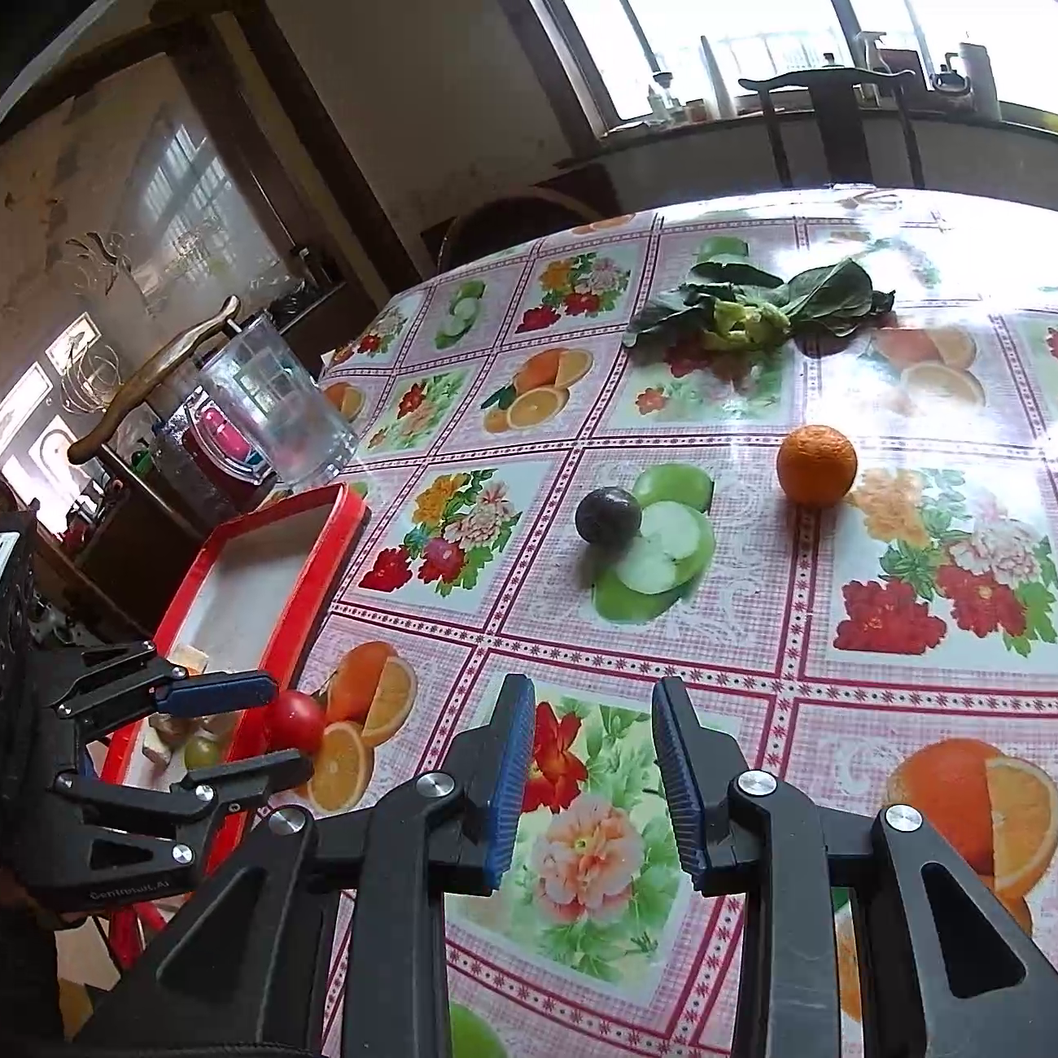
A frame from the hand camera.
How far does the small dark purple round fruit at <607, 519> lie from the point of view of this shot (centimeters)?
Somewhere near 20.9cm.
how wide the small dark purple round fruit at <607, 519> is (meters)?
Something like 0.028m.
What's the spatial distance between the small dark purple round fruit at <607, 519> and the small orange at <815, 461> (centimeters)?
I get 8.9cm.
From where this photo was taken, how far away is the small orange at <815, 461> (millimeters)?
Close to 178mm.
